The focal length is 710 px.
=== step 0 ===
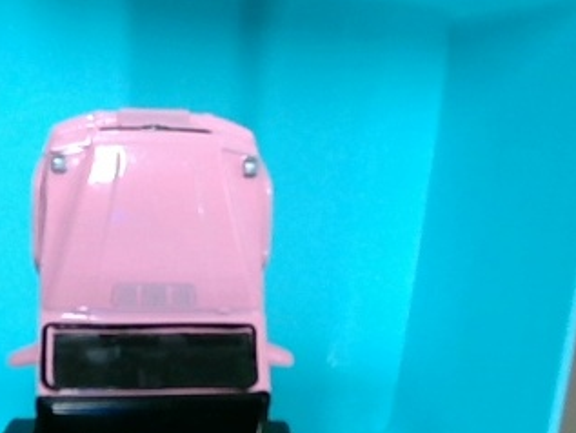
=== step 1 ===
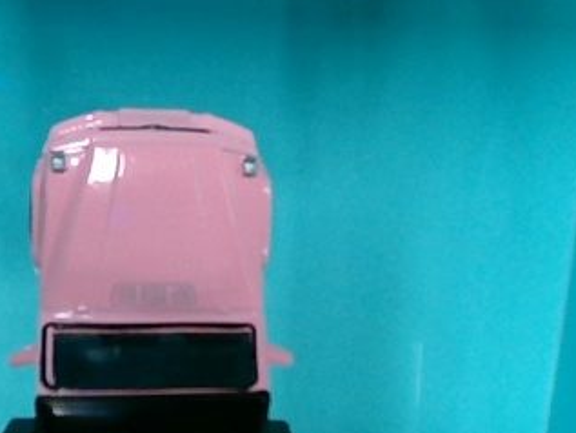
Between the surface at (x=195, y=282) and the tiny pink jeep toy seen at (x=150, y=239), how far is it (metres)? 0.013 m
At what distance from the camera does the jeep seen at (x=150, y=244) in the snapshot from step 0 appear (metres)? 0.149 m
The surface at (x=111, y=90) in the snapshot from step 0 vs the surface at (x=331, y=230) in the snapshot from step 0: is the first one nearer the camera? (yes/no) yes
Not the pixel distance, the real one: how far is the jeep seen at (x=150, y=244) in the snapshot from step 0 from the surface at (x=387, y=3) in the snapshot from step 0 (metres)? 0.237 m
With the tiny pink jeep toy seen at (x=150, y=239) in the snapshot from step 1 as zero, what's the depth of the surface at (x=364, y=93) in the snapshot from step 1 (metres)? 0.072 m
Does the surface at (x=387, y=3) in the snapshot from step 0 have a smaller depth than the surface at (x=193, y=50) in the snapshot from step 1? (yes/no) no
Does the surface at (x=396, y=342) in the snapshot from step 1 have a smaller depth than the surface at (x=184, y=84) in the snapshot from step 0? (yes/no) yes
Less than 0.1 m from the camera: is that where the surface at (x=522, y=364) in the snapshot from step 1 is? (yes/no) no
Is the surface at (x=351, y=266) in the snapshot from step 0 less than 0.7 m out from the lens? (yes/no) yes
